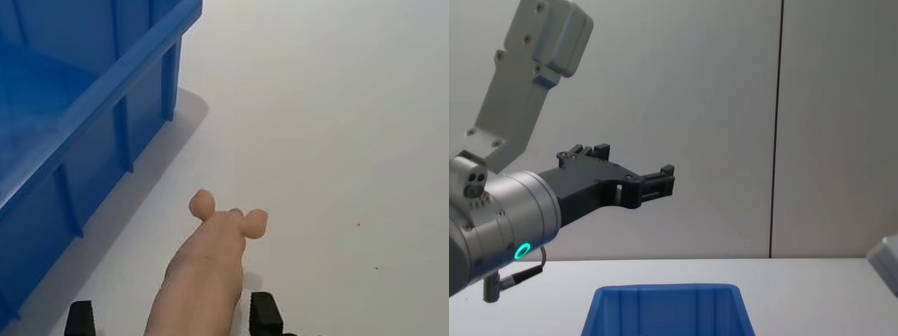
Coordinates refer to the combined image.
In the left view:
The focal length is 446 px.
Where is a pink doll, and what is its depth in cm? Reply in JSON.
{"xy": [195, 277], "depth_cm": 15.4}
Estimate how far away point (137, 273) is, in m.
0.208
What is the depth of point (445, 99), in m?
0.295
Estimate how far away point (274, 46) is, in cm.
32.7
